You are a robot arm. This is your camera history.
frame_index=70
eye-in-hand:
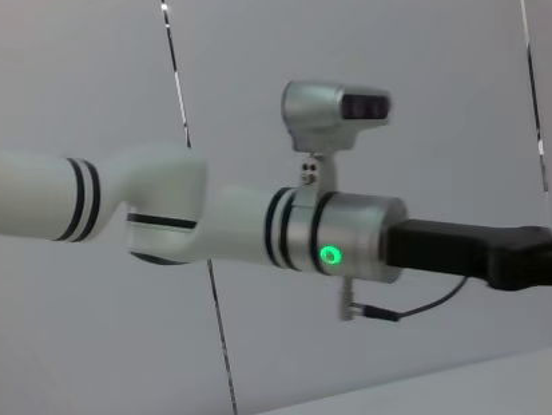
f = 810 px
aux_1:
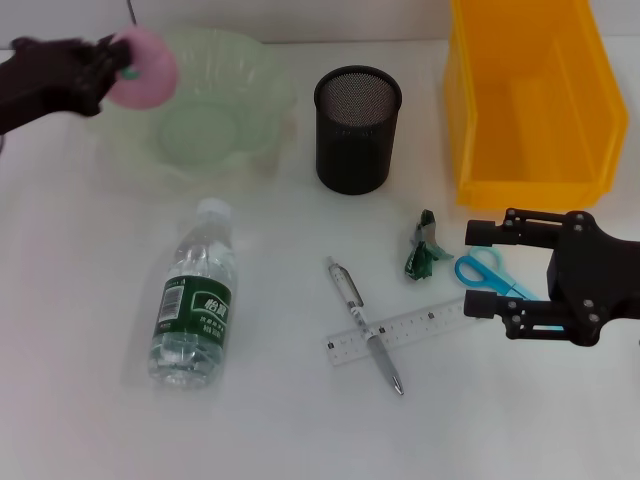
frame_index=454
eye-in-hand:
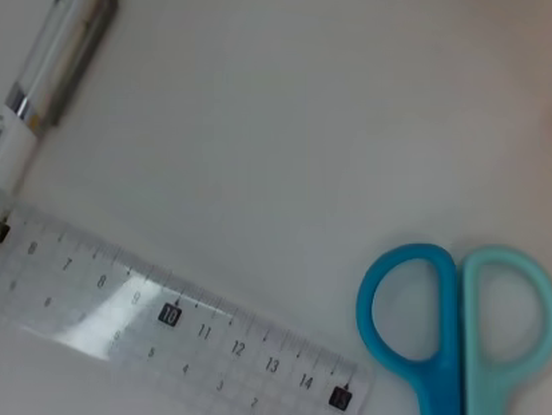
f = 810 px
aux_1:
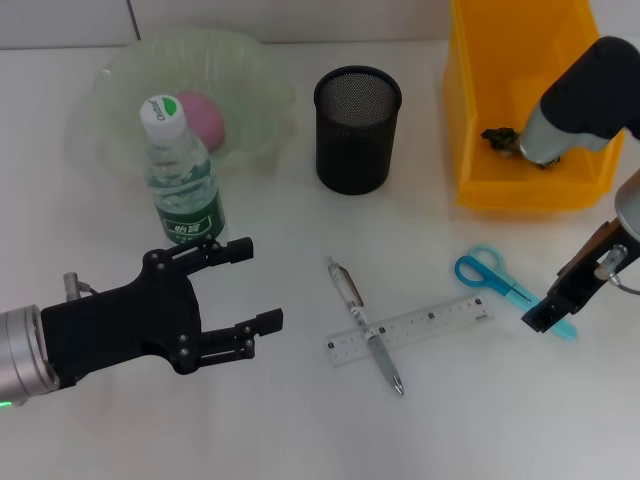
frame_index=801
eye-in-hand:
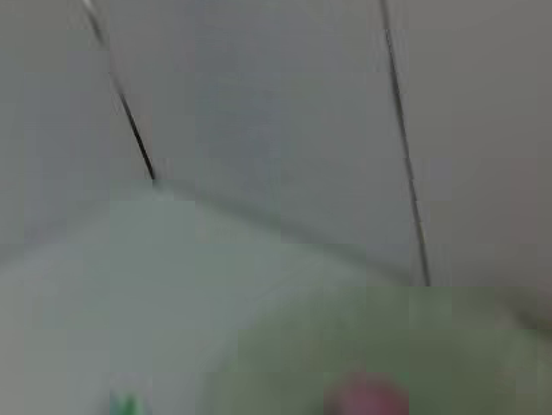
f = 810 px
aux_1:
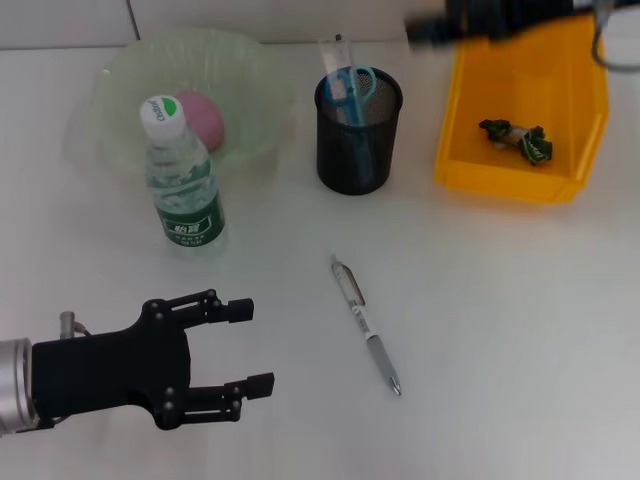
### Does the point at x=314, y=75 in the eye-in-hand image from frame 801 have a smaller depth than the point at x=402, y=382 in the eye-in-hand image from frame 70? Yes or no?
Yes.

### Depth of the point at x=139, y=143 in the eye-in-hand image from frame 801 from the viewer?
891 millimeters.

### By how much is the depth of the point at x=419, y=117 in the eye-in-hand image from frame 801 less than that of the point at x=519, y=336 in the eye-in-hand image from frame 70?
419 millimeters.

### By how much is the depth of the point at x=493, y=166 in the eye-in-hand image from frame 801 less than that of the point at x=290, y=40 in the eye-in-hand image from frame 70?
364 millimeters.

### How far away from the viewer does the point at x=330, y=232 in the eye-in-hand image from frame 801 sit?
704 millimeters.

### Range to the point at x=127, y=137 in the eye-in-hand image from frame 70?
849 millimeters.

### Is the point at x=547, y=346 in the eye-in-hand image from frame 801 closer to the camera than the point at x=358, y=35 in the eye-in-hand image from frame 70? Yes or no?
Yes.

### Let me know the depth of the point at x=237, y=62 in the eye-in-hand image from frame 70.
864 millimeters.

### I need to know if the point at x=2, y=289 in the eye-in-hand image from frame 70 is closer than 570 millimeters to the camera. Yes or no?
No.

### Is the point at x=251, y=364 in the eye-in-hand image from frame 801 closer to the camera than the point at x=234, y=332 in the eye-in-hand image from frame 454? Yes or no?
No.

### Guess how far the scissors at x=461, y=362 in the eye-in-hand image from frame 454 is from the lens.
204 millimeters.

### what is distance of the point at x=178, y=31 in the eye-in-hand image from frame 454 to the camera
230 millimeters.

